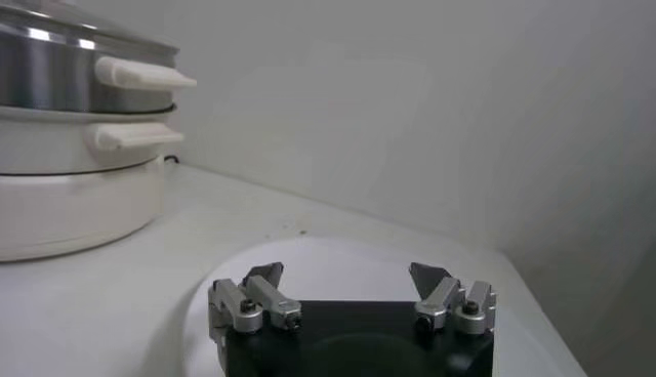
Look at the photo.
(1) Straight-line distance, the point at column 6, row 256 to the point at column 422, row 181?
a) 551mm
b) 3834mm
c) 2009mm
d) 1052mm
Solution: a) 551mm
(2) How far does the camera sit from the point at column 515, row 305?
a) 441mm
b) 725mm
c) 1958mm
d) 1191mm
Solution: a) 441mm
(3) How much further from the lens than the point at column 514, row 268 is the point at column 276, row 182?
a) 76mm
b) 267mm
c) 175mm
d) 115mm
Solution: d) 115mm
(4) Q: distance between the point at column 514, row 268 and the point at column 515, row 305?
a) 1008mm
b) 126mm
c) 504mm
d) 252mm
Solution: b) 126mm
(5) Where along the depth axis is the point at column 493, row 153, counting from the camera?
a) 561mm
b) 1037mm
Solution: a) 561mm
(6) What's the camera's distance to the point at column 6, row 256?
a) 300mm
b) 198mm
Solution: a) 300mm
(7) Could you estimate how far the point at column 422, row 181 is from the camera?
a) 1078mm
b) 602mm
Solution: b) 602mm
